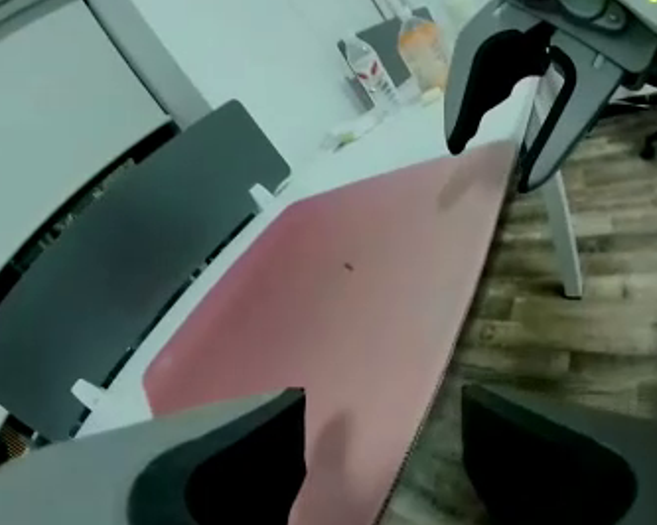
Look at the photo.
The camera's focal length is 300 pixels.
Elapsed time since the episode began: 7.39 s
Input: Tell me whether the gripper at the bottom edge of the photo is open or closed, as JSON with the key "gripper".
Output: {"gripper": "open"}
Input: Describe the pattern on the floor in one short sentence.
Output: The floor has a wood-grain plank pattern in brown and grey tones.
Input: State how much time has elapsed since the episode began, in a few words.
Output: 7.39 seconds
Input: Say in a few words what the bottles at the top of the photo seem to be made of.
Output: Clear plastic
Input: Camera-to-pixel <612, 192> range (cm)? Tell me briefly.
Output: 88.2 centimeters from the camera.
